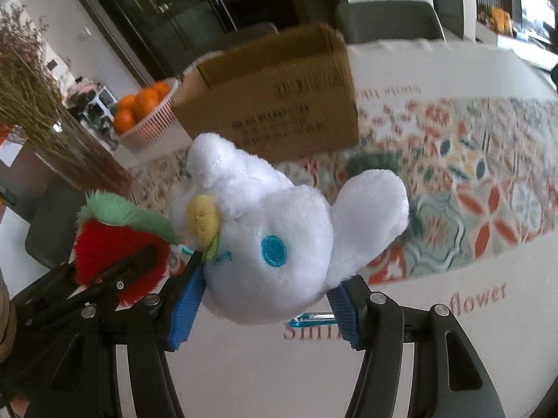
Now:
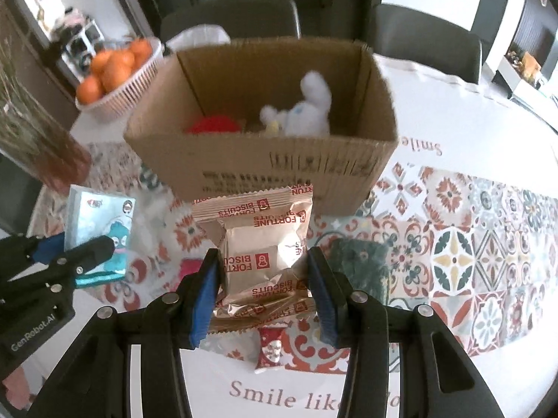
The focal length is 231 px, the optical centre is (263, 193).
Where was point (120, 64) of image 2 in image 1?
[147, 96]
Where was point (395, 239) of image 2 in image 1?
[401, 152]
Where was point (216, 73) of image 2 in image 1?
[227, 74]
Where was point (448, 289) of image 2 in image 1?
[468, 180]
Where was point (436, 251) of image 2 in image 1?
[442, 154]
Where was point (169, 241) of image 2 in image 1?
hidden
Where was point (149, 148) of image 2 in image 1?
[192, 110]
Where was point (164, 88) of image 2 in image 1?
[192, 86]
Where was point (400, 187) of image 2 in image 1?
[392, 118]
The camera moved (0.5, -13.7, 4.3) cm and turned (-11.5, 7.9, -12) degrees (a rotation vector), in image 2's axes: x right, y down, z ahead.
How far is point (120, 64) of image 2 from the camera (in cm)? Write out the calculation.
Match in image 1: (147, 96)
Lens distortion: too large to triangulate
Estimated depth ≈ 34.8 cm
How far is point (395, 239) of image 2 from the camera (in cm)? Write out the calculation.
Match in image 1: (401, 152)
Lens distortion: too large to triangulate
Estimated depth ≈ 25.6 cm
